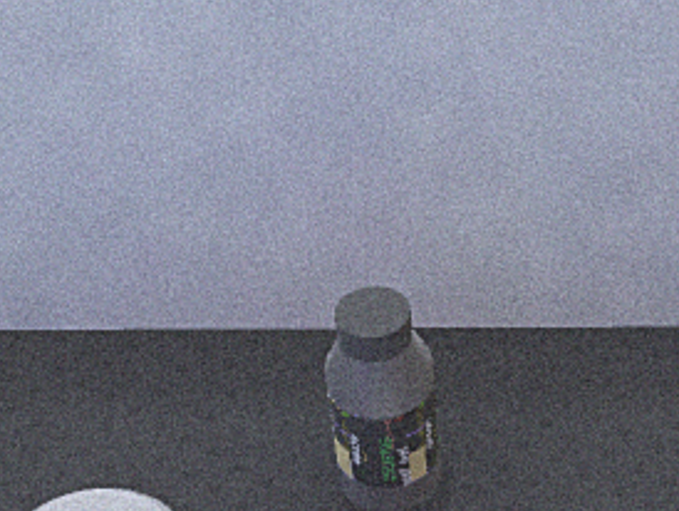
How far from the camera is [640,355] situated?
88.0cm

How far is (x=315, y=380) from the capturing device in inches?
34.94

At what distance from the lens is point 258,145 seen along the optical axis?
849mm

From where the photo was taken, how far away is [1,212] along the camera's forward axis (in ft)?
2.911

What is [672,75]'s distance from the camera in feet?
2.641

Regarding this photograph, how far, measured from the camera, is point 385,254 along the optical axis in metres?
0.881

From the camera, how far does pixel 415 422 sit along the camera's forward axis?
795 mm

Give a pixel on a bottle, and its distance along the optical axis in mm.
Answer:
(382, 403), 782 mm
